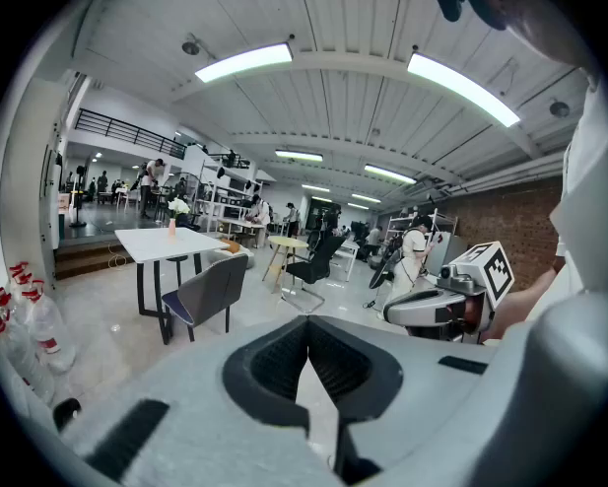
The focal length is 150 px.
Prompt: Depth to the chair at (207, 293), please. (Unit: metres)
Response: 0.628 m

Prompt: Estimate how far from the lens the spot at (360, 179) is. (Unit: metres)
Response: 4.428 m

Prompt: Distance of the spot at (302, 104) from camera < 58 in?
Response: no

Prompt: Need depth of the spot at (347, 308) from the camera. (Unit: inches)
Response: 78.4 in

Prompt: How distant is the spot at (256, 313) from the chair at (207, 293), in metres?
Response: 1.003 m

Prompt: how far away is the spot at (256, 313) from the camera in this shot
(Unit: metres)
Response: 1.489 m

